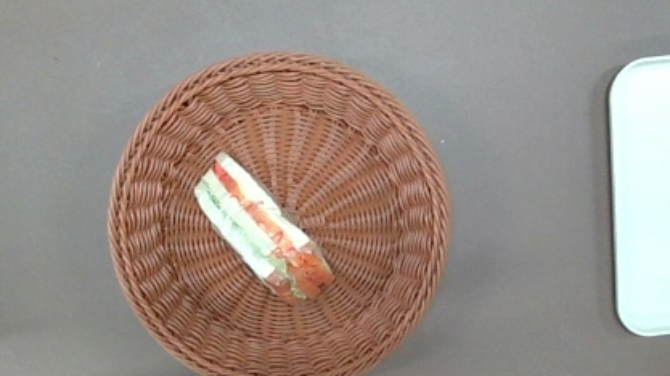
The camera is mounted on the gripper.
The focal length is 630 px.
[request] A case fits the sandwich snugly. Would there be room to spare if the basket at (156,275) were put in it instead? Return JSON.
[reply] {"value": "no"}
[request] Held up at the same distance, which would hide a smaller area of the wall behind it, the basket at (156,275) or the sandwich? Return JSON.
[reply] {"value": "the sandwich"}
